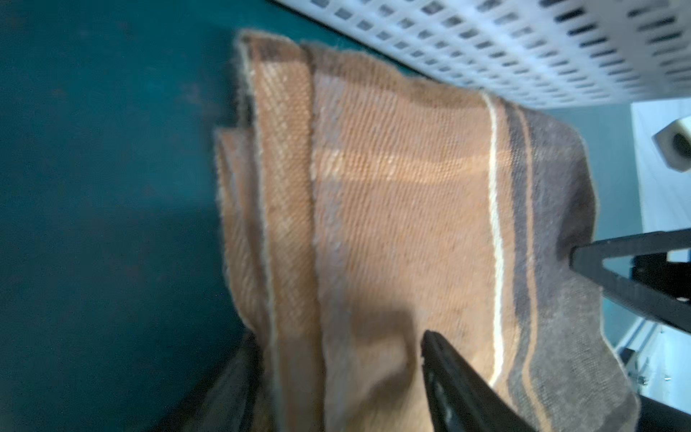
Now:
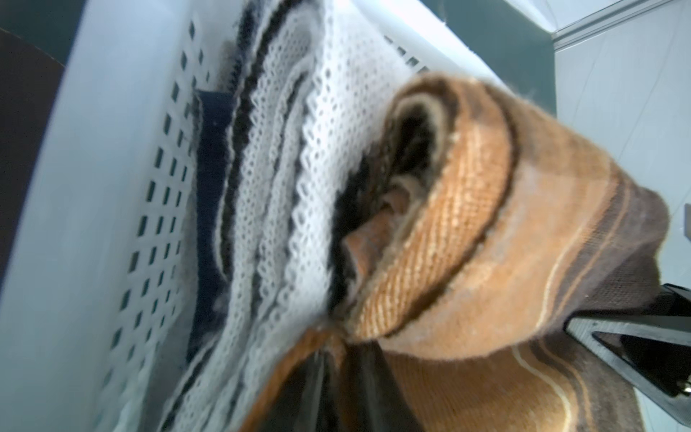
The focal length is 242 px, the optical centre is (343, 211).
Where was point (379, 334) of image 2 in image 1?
moved
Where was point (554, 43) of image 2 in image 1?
out of view
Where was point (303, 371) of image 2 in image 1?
moved
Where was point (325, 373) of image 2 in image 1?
moved
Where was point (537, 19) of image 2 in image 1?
out of view
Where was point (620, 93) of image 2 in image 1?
out of view
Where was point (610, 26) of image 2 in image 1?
out of view
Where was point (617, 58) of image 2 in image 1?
out of view
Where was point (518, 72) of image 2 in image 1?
out of view
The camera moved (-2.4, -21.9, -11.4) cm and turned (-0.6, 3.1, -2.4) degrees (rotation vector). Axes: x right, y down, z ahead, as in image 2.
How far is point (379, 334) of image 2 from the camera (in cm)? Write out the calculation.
In image 1: it moved, so can't triangulate
Depth ≈ 7.1 cm
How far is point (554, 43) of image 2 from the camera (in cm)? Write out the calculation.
In image 1: out of view, so can't triangulate
Depth ≈ 51.3 cm
